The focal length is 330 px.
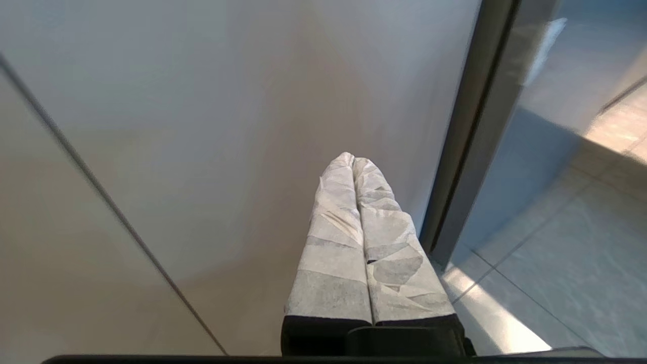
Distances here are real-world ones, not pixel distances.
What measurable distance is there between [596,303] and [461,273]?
1.107 feet

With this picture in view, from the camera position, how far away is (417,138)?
565 millimetres

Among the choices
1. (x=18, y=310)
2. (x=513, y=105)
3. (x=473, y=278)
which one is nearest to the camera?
(x=18, y=310)

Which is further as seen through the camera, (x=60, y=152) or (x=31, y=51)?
(x=60, y=152)

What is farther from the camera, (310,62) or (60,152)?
(310,62)

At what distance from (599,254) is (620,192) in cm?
30.4

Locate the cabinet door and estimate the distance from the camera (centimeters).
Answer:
[227, 127], 32.4 centimeters

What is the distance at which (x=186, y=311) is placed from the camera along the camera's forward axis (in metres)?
0.456

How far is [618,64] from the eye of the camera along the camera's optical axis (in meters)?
0.739

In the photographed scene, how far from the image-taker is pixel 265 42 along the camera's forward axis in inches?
11.71

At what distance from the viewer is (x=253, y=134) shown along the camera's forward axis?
1.145 ft

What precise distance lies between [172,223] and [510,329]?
0.850 m

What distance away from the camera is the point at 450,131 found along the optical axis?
649 mm

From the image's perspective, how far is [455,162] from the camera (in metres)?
0.682

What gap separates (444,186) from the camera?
0.737 metres

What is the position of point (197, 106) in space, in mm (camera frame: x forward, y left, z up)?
(293, 112, 70)

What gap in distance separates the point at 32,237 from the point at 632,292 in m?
1.245

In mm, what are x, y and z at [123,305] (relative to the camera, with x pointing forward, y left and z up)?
(378, 230, -137)
